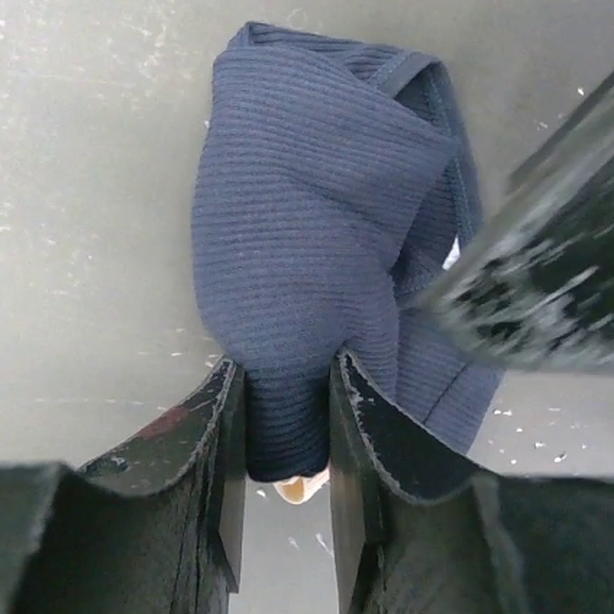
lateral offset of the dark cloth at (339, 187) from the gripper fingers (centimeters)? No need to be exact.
The off-center distance of the dark cloth at (339, 187) from the gripper centerline is 1 centimetre to the right.
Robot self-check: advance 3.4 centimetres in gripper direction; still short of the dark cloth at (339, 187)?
nope
